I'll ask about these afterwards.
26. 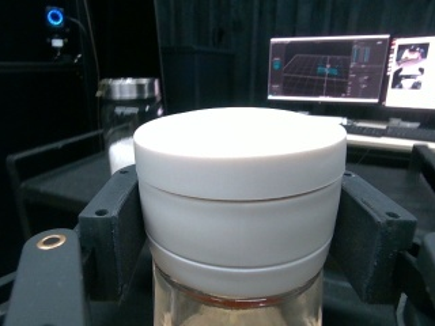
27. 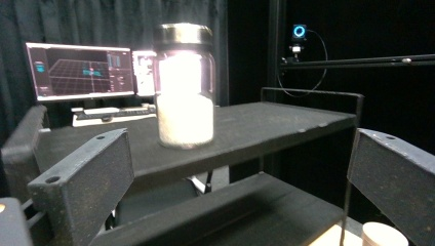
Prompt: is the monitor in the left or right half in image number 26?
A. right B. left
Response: A

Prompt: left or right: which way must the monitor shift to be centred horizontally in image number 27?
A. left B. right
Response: B

